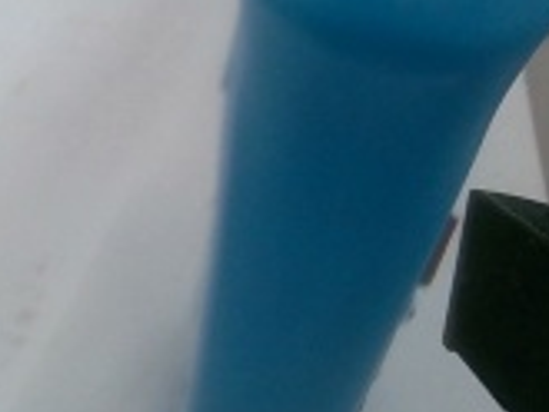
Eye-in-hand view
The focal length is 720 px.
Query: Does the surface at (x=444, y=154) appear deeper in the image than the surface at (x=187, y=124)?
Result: No.
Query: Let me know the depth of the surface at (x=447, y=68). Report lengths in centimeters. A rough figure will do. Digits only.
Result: 10
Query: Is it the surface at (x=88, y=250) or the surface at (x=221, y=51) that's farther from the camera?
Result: surface at (x=221, y=51)
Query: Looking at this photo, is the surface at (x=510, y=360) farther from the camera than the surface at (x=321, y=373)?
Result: No.
